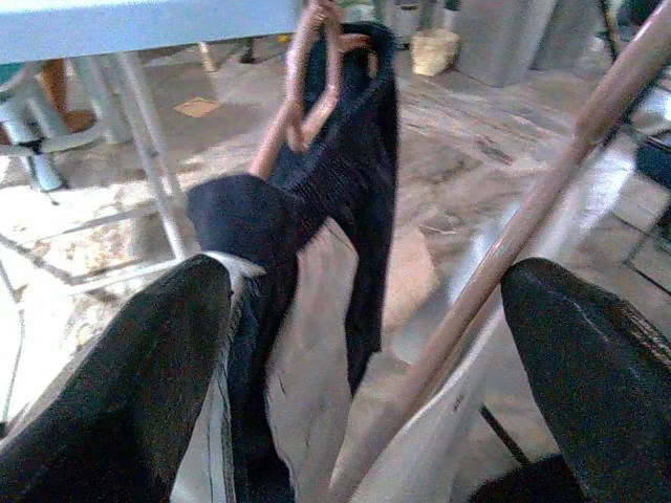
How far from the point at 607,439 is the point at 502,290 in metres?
0.041

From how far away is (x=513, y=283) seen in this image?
0.095m

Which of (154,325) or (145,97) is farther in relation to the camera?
(145,97)

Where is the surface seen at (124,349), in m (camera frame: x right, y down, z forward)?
(-0.031, 0.015, 0.063)

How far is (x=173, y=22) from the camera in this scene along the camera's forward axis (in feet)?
1.260

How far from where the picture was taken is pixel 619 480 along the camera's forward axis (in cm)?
6.6

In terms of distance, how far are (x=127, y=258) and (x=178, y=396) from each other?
3.890ft

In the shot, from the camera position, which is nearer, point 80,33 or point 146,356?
point 146,356

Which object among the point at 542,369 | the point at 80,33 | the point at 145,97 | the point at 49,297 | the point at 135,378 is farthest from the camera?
the point at 49,297

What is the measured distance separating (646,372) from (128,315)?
0.262ft

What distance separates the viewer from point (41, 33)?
1.166ft

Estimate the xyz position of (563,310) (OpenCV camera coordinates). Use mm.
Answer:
(42, 12, 77)

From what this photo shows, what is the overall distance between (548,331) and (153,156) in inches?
37.43

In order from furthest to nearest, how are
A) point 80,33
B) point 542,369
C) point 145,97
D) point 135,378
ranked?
point 145,97
point 80,33
point 542,369
point 135,378

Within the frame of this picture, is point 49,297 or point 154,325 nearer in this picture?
point 154,325

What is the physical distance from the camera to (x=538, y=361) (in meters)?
0.087

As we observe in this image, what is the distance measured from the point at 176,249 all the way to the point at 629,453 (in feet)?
3.175

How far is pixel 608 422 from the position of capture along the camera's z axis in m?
0.067

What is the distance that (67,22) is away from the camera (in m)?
0.358

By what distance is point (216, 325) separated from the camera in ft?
0.309

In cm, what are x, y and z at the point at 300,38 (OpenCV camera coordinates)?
(-1.6, -9.2, 18.6)

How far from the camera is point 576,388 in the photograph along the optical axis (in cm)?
7.5

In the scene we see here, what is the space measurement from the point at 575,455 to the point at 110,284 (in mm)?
1157
